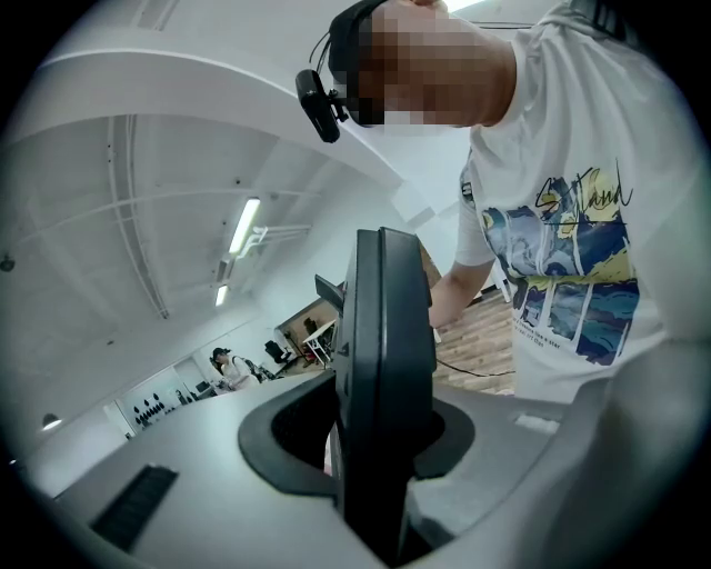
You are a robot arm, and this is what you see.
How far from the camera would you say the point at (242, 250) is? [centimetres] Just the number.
271.2
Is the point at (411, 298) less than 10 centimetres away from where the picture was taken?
yes
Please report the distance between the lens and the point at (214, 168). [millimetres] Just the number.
1546
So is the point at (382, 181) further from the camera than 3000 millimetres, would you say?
no
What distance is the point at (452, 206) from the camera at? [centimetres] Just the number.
212.2
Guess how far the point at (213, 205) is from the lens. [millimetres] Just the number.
2127
